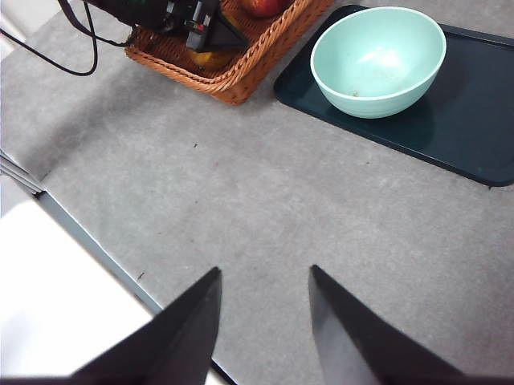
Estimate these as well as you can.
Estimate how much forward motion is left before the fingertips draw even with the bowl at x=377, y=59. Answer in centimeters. 31.4 centimeters.
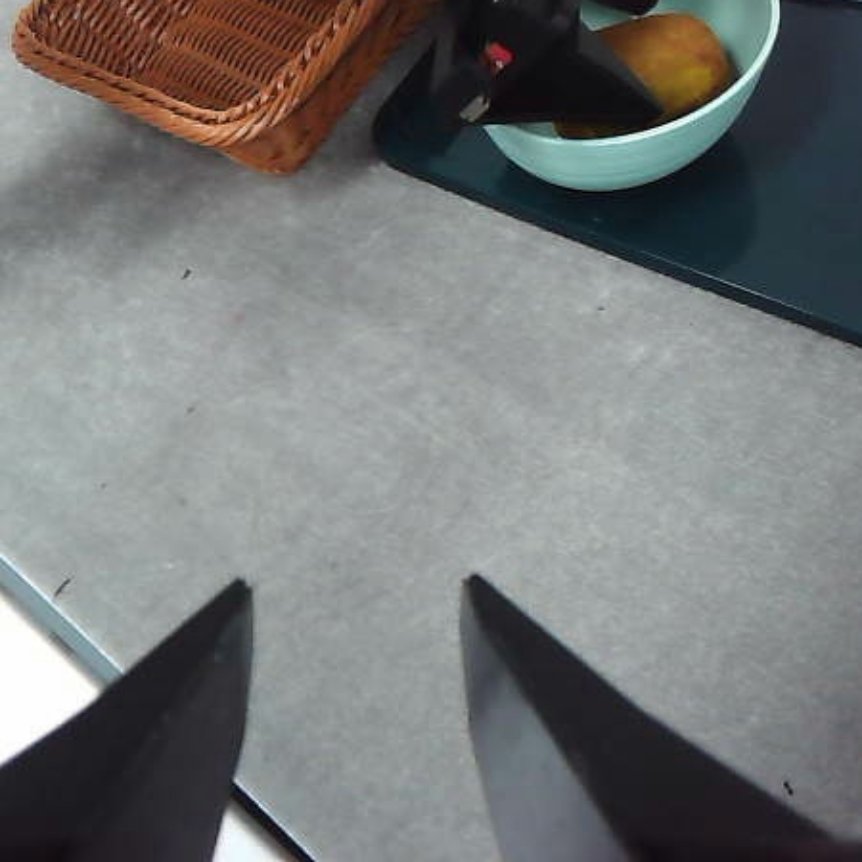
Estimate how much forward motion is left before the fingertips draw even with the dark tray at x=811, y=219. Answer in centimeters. 23.3 centimeters.
